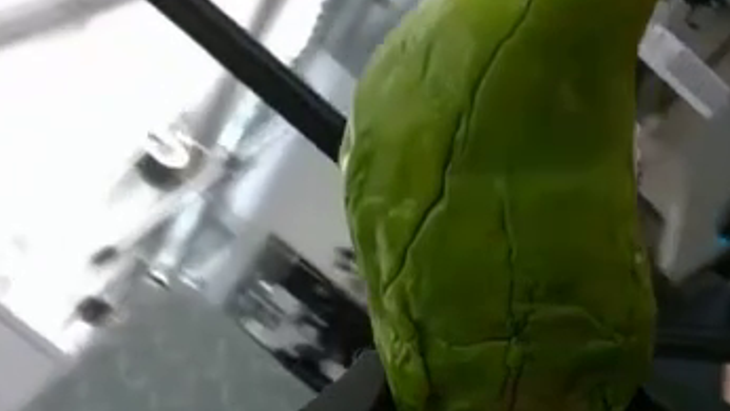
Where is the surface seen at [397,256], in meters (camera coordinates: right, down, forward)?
(0.004, 0.006, 0.084)

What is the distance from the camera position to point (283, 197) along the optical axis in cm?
484.1

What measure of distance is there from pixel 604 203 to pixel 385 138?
0.090ft

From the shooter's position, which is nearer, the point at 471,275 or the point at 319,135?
the point at 471,275

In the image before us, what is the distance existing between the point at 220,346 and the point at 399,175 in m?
2.52

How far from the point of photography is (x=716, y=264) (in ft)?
3.10

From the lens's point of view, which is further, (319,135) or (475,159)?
(319,135)

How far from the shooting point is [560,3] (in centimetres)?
7.3

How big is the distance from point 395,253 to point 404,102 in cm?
1.8

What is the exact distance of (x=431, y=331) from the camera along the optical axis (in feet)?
0.28

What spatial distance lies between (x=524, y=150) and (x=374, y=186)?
1.9 centimetres

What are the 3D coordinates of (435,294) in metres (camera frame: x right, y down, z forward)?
(0.009, 0.011, 0.083)

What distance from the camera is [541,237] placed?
0.08 m

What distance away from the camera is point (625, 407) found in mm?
89

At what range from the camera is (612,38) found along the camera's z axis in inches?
2.93

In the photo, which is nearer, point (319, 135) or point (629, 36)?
point (629, 36)

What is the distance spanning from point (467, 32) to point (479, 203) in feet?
0.06

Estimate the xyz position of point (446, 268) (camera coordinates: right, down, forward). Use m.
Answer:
(0.010, 0.008, 0.082)

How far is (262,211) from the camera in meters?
4.83

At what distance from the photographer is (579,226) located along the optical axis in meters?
0.08

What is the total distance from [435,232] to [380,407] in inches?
0.91
